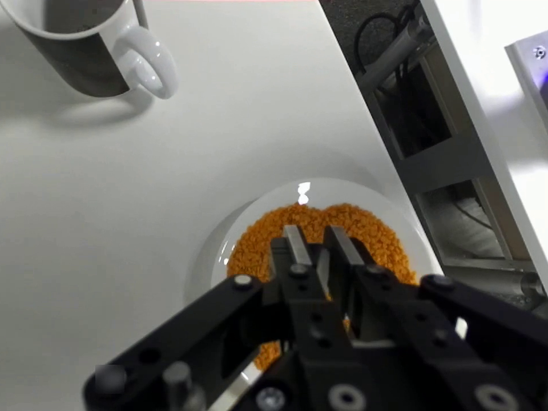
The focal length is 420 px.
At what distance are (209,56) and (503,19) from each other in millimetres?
465

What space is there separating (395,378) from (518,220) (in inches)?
23.55

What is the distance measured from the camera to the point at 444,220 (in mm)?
1053

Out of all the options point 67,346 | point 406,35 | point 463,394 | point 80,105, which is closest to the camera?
point 463,394

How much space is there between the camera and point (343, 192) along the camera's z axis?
1.139 feet

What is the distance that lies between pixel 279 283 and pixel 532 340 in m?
0.065

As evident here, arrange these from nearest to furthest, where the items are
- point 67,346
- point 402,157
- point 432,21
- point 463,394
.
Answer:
point 463,394 → point 67,346 → point 432,21 → point 402,157

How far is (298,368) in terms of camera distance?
0.290ft

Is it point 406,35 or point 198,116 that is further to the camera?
point 406,35

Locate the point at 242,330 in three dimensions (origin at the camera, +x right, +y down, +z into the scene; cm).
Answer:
(-0.9, 3.5, 11.4)

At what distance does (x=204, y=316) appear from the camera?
0.334 ft

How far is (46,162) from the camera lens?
0.330m

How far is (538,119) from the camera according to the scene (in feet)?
1.971

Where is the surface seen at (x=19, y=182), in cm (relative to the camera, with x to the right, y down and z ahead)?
(-20.9, -1.9, 32.5)

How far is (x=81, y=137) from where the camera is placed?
1.104 ft

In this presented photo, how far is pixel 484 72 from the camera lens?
59.2 cm

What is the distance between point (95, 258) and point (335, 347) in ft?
0.932

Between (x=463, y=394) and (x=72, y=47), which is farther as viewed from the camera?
(x=72, y=47)

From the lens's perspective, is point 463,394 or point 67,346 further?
point 67,346

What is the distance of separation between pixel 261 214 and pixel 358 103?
141 millimetres

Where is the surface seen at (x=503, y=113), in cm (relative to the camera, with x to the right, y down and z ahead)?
(31.4, -12.7, 59.3)

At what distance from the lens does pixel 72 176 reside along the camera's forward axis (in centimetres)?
33.1

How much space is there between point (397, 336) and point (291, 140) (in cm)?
27.7
